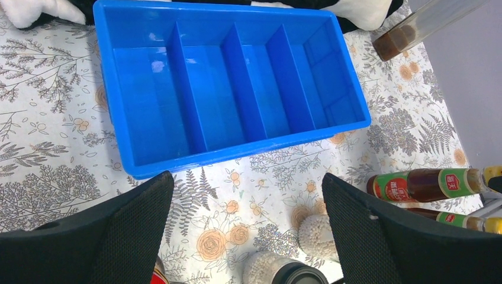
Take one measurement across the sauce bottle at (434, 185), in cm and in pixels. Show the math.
Physical size ~ 4.5 cm
Endpoints: (433, 169), (435, 200)
Size in the image = sqrt((435 - 433)**2 + (200 - 169)**2) = 31 px
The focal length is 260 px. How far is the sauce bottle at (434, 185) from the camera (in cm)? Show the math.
Distance = focal length * physical size / size in the image = 260 * 4.5 / 31 = 37.7 cm
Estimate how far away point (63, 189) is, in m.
0.29
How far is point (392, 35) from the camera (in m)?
0.53
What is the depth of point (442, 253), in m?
0.06
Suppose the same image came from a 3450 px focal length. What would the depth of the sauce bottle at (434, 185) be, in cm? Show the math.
Distance = focal length * physical size / size in the image = 3450 * 4.5 / 31 = 500.8 cm
